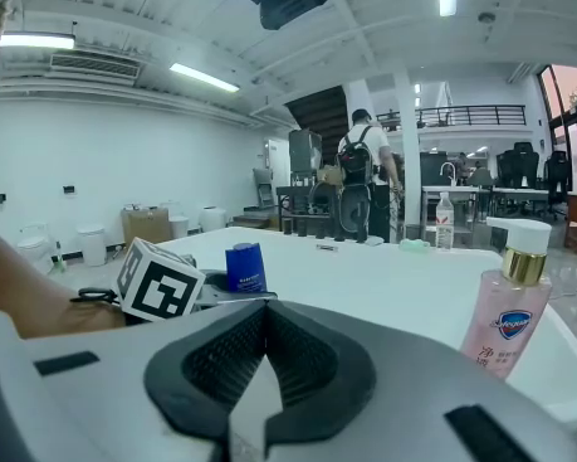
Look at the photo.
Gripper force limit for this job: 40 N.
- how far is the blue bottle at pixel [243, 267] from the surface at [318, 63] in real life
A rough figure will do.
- 11 ft
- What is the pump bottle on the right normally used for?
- Dispensing liquid soap
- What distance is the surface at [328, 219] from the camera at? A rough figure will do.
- 9 ft
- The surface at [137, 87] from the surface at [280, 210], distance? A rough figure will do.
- 11 ft
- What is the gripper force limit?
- 40 N
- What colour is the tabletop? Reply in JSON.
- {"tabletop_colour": "white"}
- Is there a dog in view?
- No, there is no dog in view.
